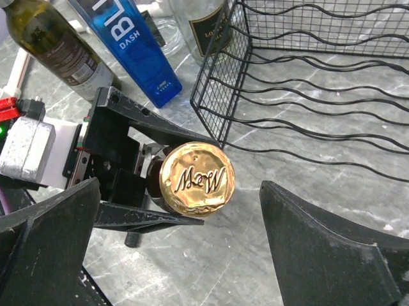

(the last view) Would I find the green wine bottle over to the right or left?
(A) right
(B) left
B

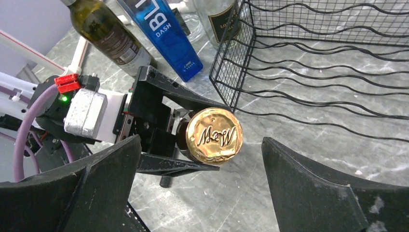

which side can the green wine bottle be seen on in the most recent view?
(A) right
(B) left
B

